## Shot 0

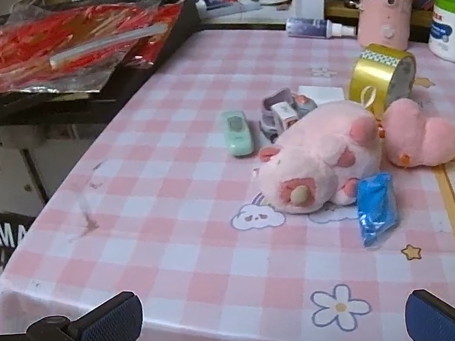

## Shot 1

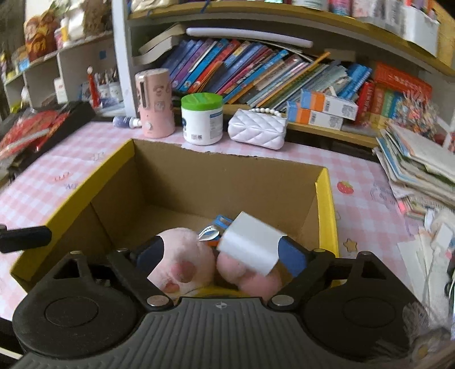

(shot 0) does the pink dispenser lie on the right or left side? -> right
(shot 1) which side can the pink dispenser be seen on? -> left
